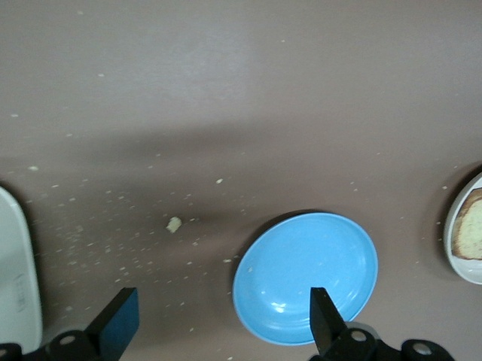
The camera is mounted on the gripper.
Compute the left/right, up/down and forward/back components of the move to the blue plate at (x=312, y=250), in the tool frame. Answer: right 101 mm, then down 46 mm, then forward 221 mm
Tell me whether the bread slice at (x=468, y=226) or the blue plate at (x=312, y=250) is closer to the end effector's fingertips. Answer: the blue plate
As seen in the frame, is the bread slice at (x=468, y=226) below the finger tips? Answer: no
